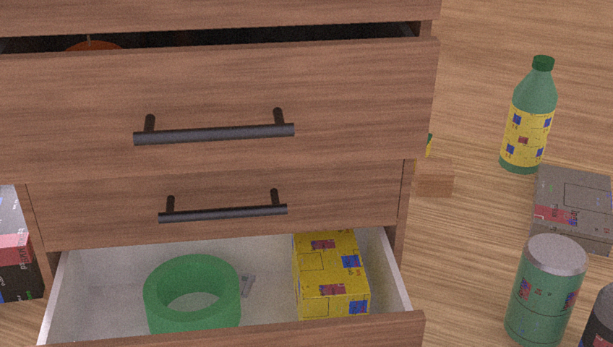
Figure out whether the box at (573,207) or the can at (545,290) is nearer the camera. The can, it seems.
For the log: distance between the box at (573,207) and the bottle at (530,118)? Roughly 6 inches in a straight line.
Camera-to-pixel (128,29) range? Looks like 19 inches.
